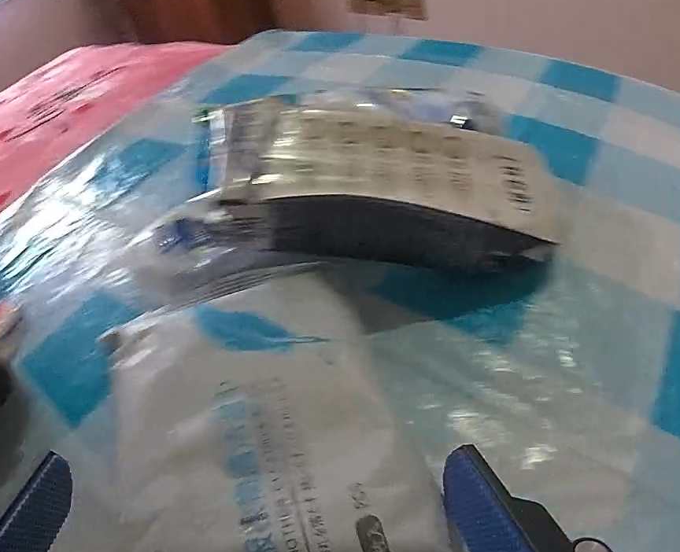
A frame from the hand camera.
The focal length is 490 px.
Please tell me the depth of the spot at pixel x=293, y=310 as seen from the camera.
152 millimetres.

Please tell me the depth of the spot at pixel x=582, y=84 as seen from the camera.
296 millimetres.

Please tell me the depth of the spot at pixel x=126, y=167 as seen from the camera.
293 millimetres.

Please tell me the depth of the spot at pixel x=317, y=225 as seen from the camera.
169 millimetres.

Please tell me the depth of the spot at pixel x=443, y=411 as seen from the camera.
145 millimetres.

Please tell me the depth of the spot at pixel x=530, y=255 as seen from the camera.
174 millimetres.

